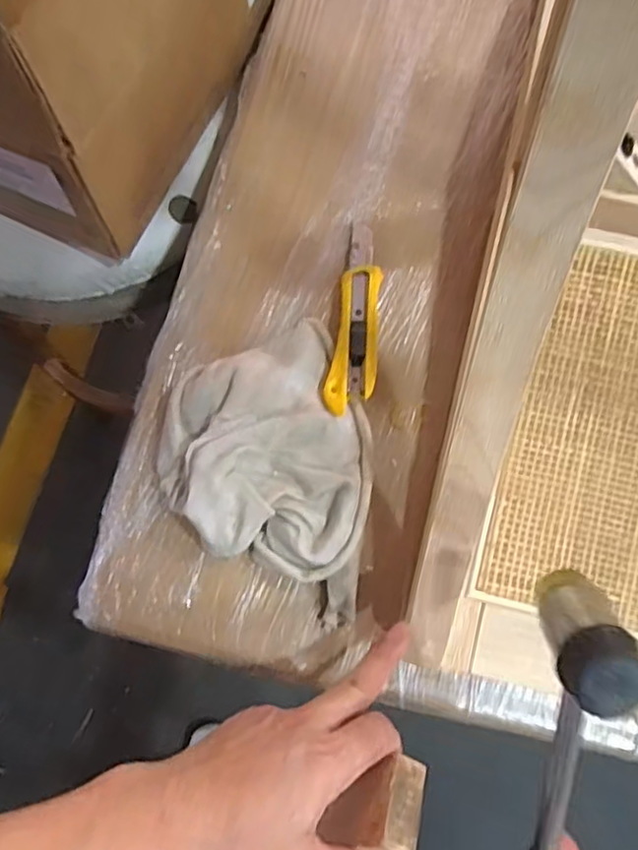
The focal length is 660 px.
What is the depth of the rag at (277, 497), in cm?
49.5
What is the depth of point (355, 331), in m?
0.525
